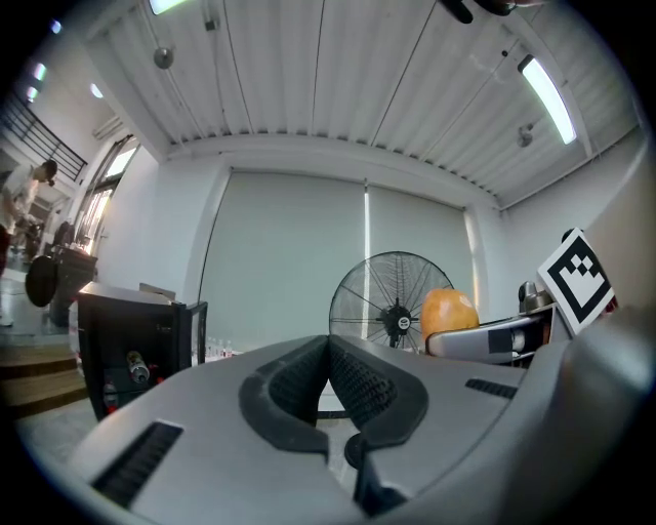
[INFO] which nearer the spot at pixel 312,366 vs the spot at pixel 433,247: spot at pixel 312,366
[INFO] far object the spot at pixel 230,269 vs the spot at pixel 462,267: spot at pixel 462,267
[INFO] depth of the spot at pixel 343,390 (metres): 0.09
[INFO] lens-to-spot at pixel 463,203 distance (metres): 2.05
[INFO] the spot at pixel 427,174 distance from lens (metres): 1.79
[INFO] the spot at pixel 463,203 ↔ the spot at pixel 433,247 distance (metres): 1.17
